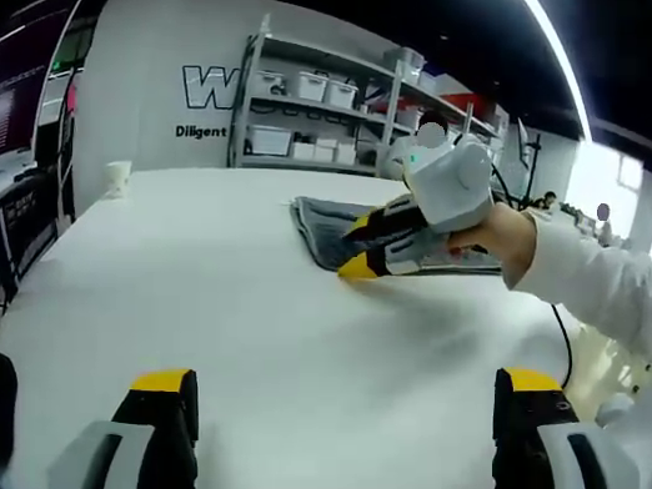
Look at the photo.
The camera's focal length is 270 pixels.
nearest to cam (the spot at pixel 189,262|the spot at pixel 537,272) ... spot at pixel 537,272
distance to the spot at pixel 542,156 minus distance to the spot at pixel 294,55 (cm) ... 229.6
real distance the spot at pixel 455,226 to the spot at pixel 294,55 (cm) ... 275.6
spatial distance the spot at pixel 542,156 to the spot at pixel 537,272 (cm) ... 684.5
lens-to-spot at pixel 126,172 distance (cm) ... 49.0
